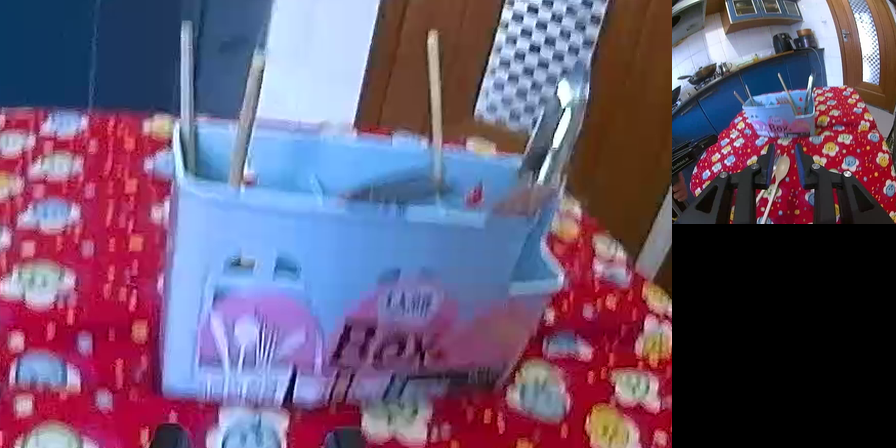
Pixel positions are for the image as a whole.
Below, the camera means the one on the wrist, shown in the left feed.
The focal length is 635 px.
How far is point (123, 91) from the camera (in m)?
1.13
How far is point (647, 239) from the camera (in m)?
1.50
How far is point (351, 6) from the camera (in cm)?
153.5
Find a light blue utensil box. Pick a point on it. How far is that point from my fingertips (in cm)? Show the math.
Where the fingertips would meet: pixel (263, 445), depth ≈ 13.1 cm
Light blue utensil box: pixel (348, 283), depth ≈ 25.7 cm
Ahead = object depth - fingertip depth = 25.7 - 13.1 = 12.6 cm
Right of the fingertips ≈ 3.5 cm
Down from the fingertips ≈ -3.3 cm
Total distance = √(ahead² + right² + down²) = √(12.6² + 3.5² + (-3.3)²) = 13.5 cm
